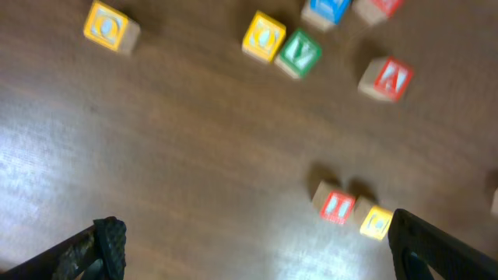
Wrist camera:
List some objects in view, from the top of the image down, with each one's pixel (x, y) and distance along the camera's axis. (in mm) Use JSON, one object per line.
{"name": "yellow letter block", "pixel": [105, 26], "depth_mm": 216}
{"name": "yellow letter block", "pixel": [264, 36], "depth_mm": 225}
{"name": "green letter block", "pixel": [300, 53], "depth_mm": 230}
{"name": "red letter block", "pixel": [384, 78], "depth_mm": 239}
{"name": "red letter block", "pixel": [334, 205], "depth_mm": 263}

